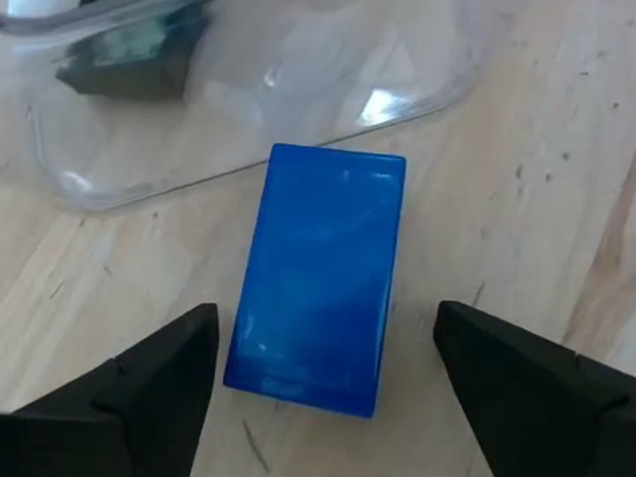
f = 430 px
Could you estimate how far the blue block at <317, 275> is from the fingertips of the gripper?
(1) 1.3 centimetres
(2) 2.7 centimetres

1

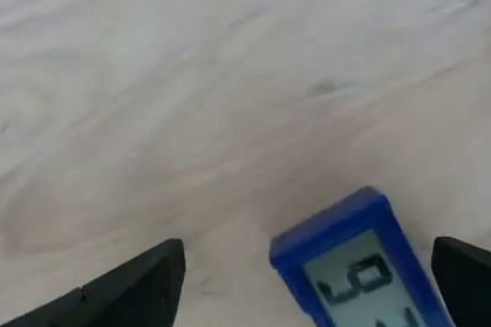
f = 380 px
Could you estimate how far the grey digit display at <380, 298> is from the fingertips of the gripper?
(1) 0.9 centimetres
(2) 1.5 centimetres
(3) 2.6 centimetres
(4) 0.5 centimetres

3

